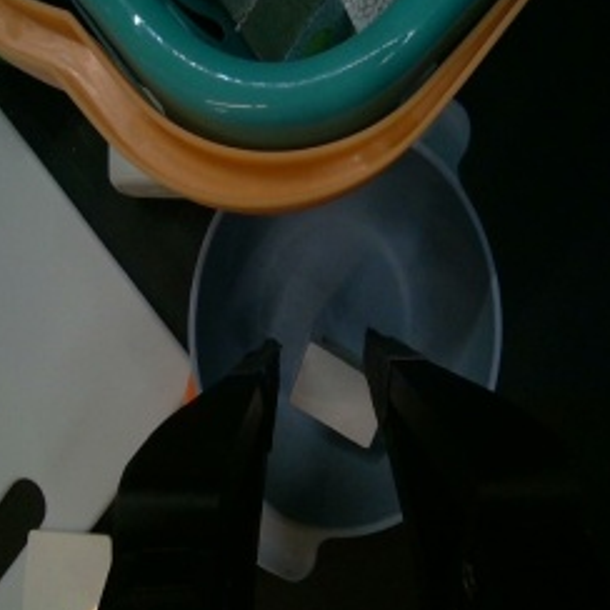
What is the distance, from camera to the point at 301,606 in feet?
0.715

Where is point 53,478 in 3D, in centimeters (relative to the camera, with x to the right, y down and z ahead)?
(-13.3, 6.9, 20.4)

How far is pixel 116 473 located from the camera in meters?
0.204

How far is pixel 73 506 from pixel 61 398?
0.043m

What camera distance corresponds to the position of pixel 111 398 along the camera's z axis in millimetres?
203

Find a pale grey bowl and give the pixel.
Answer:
[446,263]

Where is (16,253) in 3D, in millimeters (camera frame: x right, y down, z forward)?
(-151, -20, 202)

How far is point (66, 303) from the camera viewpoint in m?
0.203

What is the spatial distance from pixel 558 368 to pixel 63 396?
0.267 m

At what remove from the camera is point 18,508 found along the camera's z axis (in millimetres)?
205

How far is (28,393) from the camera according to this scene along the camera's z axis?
0.204 metres

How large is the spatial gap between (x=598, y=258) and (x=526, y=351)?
0.054 metres

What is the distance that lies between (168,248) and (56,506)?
11.9 centimetres

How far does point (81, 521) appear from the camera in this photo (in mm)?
204

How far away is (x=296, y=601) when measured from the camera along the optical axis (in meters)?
0.218
